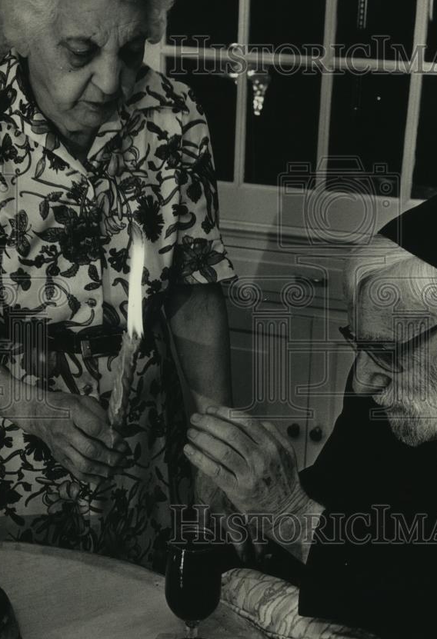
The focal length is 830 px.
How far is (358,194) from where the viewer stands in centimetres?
142

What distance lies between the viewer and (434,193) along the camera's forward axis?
4.58 ft

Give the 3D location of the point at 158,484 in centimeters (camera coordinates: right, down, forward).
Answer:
(-11, 31, 156)

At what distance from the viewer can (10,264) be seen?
142 centimetres

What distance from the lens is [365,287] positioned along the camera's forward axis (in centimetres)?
140

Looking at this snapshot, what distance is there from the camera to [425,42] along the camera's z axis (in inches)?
53.4

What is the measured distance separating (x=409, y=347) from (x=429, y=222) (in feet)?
0.70

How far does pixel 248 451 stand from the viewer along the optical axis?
1.46 m

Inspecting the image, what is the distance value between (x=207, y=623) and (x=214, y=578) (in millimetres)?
195

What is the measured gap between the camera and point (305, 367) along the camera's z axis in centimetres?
147

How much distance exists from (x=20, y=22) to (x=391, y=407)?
0.89 m

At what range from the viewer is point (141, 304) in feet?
4.83

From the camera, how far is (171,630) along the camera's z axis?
4.64 feet

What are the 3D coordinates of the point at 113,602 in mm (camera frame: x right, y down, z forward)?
(-183, 494, 1457)

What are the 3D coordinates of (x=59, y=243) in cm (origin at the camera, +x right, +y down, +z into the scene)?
(-27, -13, 142)

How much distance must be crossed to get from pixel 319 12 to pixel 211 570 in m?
0.92

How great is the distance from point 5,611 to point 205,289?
24.8 inches

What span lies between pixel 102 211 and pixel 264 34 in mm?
410
